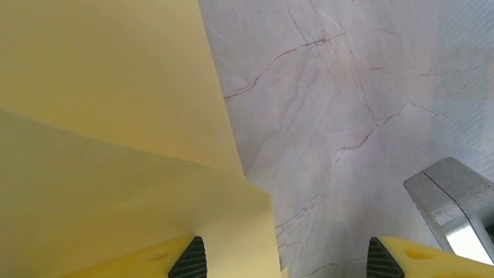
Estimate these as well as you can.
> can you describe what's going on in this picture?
a gripper with black tips and yellow fingers is hovering over a pale marble-look surface with reddish-brown veins. a big smooth yellow sheet-like thing covers the left side, and a shiny silver metal piece sits at the lower right.
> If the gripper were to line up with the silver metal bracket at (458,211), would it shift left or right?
Right
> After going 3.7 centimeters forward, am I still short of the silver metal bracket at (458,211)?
No
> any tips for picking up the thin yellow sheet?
grip it gently by an edge so it doesn't crease
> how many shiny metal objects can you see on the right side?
there's one shiny metal object on the right.
